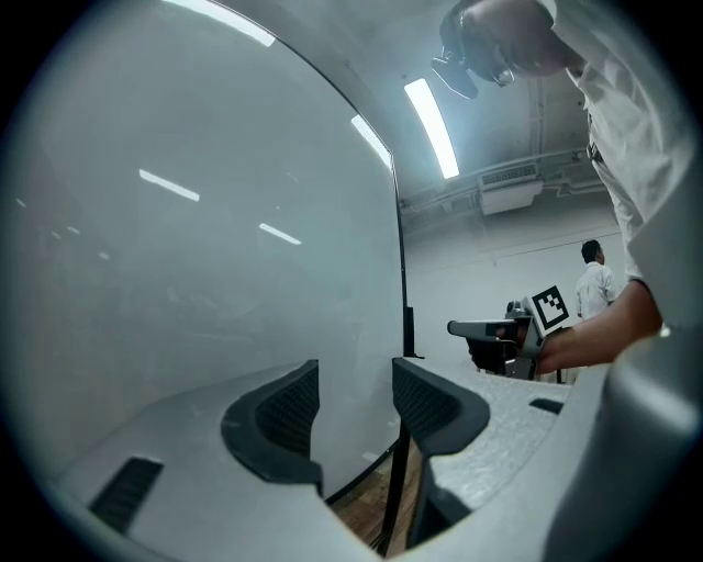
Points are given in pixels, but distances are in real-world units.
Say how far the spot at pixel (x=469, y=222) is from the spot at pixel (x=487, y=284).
4.0 ft

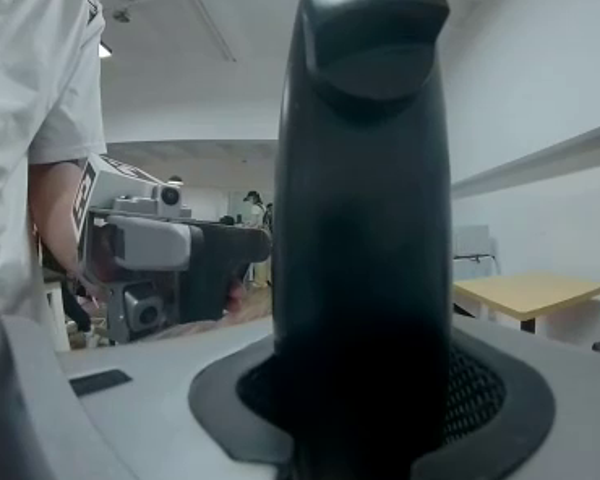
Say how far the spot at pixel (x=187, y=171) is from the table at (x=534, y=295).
19.9 ft

